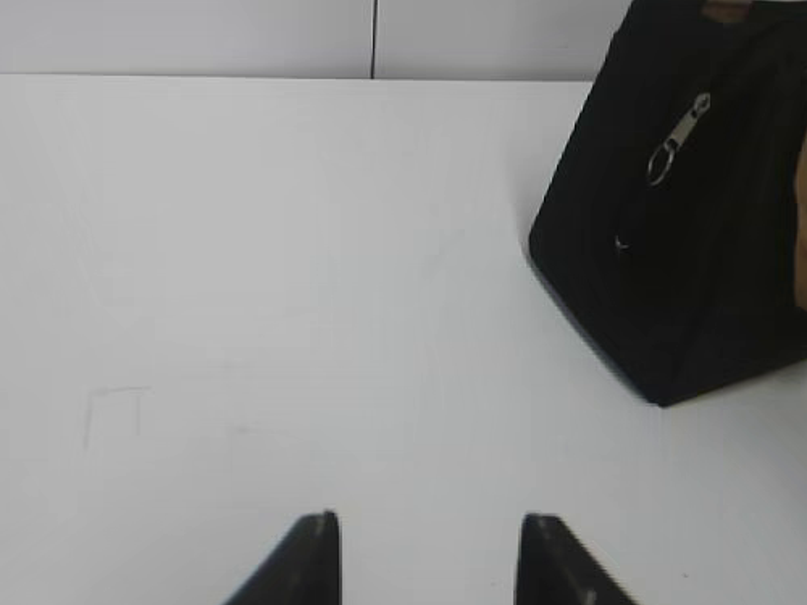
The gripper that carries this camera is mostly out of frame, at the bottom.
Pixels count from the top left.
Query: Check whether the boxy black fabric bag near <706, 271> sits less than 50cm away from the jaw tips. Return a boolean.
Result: True
